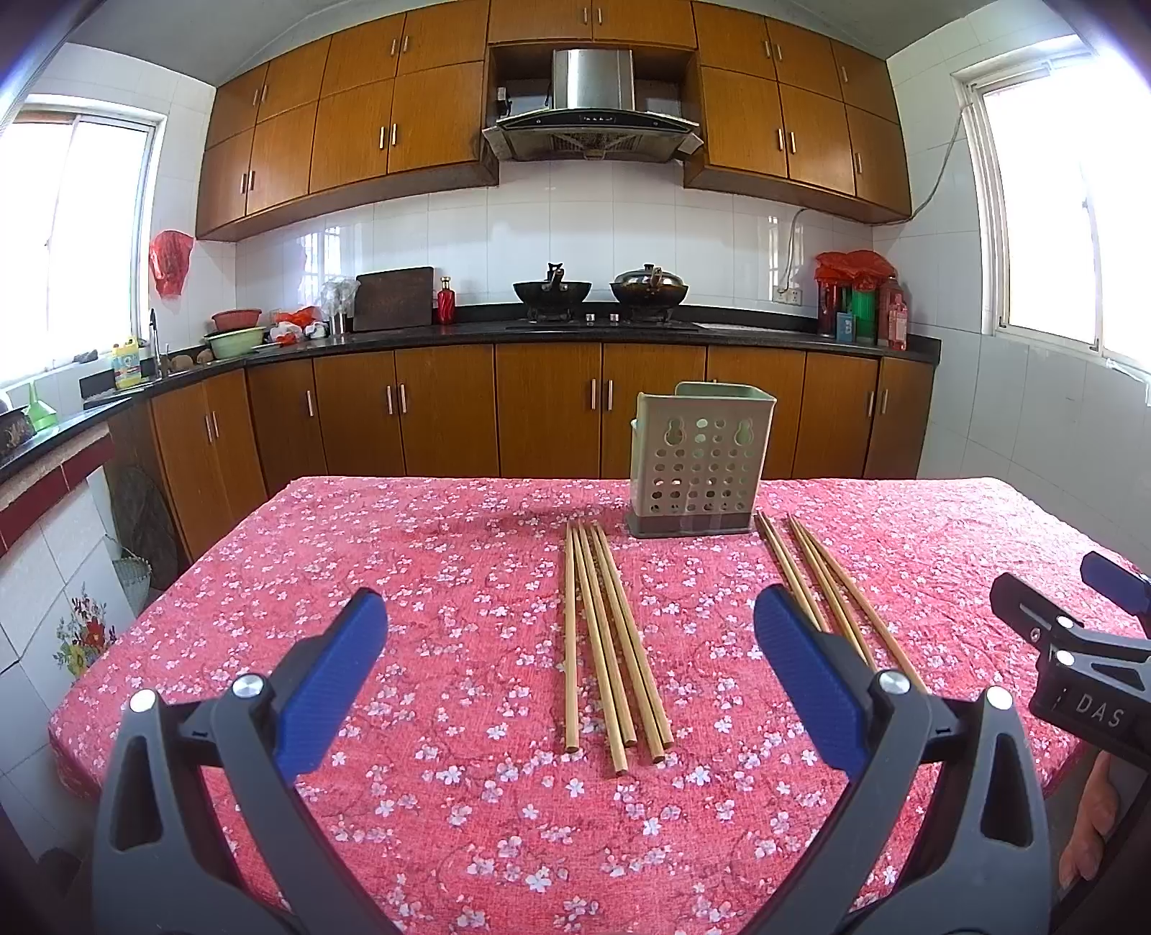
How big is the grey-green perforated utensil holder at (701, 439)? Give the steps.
Actual size ≈ 15.0 cm
Edges: (697, 535), (705, 383)
Size in the image = √((705 − 697)² + (535 − 383)²) = 152 px
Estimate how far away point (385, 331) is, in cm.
176.1
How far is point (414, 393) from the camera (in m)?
1.498
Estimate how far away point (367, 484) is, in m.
0.519
